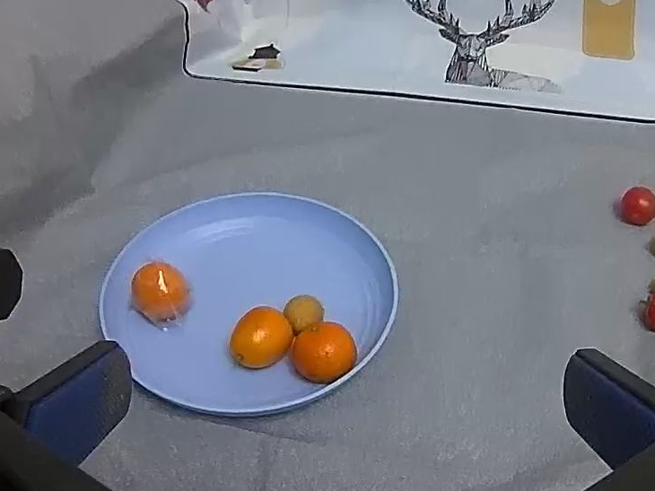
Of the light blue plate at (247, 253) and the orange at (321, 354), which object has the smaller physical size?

the orange

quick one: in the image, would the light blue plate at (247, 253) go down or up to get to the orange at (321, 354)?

down

